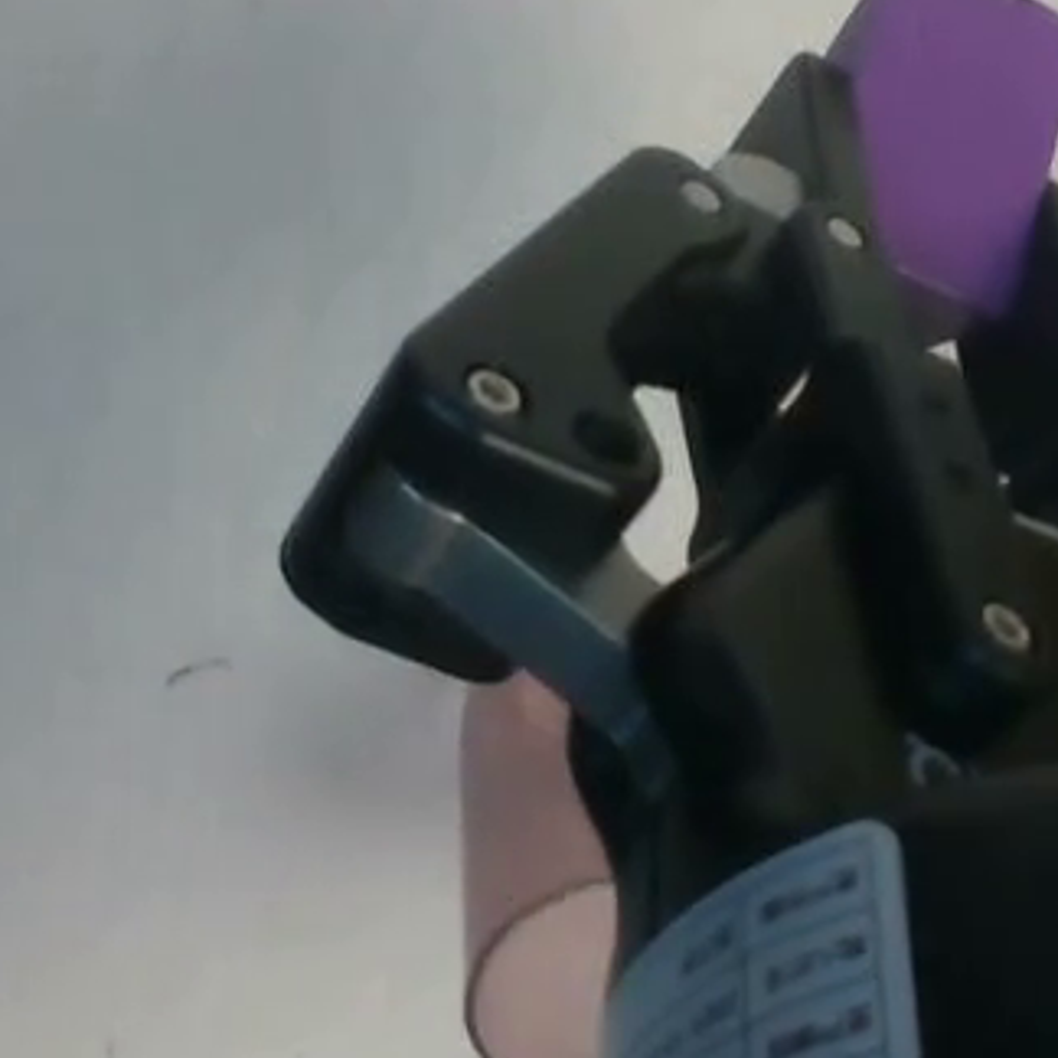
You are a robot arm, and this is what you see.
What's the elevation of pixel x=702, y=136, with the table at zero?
0.0 centimeters.
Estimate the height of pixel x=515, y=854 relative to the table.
8.0 centimeters.
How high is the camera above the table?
36.1 centimeters.
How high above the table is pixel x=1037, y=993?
28.9 centimeters.
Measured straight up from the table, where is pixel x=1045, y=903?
28.3 centimeters.
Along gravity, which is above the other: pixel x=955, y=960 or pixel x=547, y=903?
Pixel x=955, y=960.
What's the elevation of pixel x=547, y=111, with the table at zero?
0.0 centimeters.
